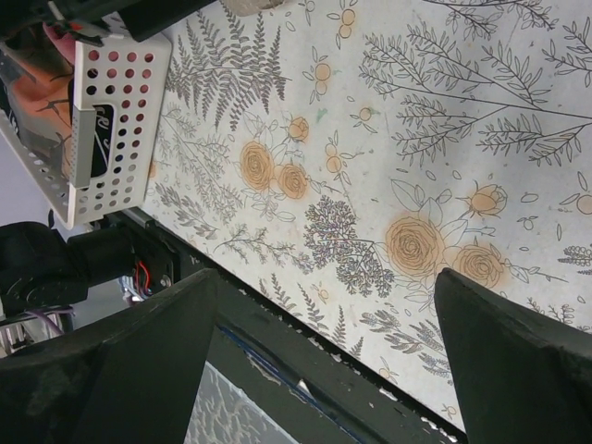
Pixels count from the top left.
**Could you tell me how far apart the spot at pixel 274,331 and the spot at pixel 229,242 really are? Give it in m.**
roughly 0.092 meters

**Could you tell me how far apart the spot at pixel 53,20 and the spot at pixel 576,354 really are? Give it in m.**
roughly 0.266 meters

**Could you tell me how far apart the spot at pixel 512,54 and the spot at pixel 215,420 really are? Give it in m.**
roughly 0.478 meters

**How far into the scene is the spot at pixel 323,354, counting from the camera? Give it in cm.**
I'd say 32.7 centimeters.

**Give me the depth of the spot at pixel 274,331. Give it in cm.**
I'd estimate 36.6 centimeters.

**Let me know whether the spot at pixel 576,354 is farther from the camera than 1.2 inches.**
Yes

